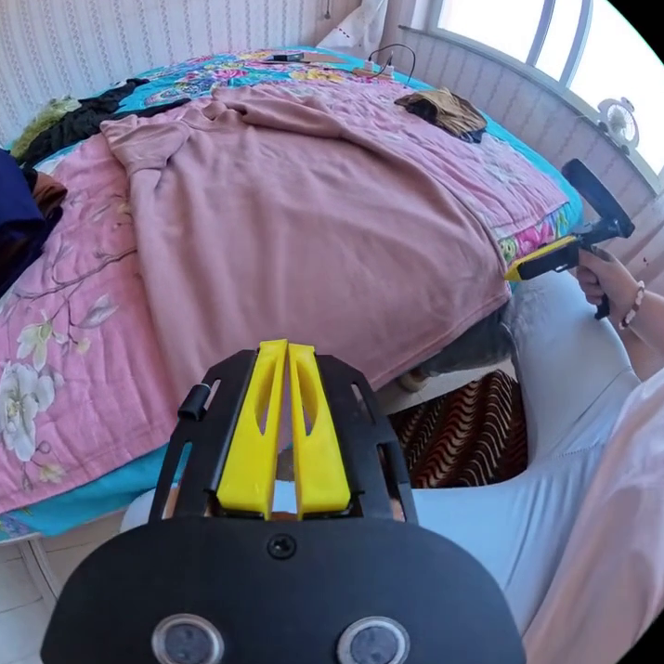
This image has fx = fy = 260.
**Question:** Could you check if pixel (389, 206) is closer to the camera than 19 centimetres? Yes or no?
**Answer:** no

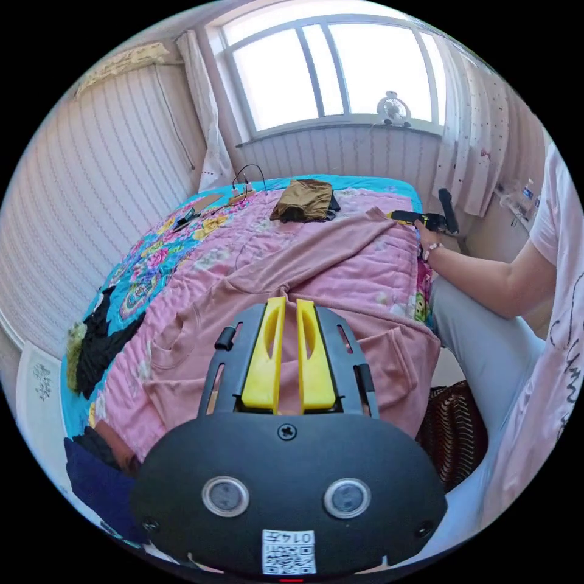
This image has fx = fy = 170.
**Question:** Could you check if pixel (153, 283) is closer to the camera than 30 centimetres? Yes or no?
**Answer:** no

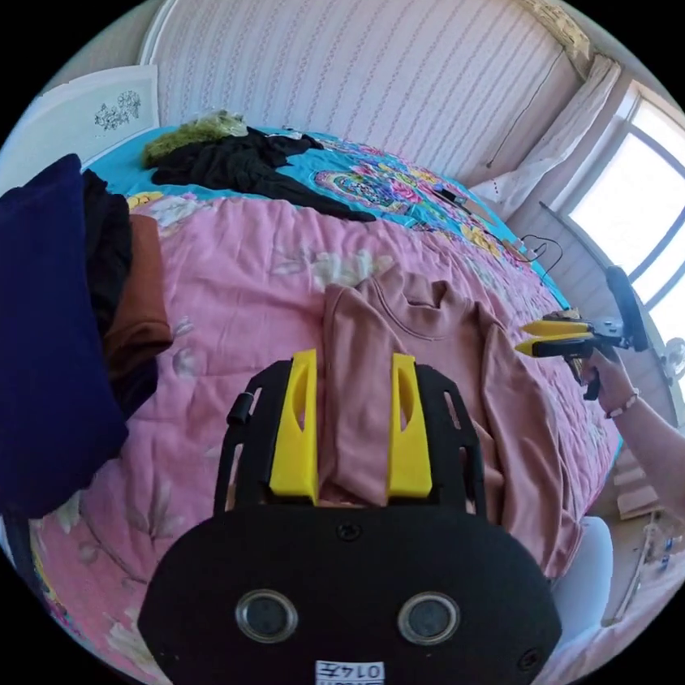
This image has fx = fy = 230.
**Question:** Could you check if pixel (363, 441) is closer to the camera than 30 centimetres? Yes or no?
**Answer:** yes

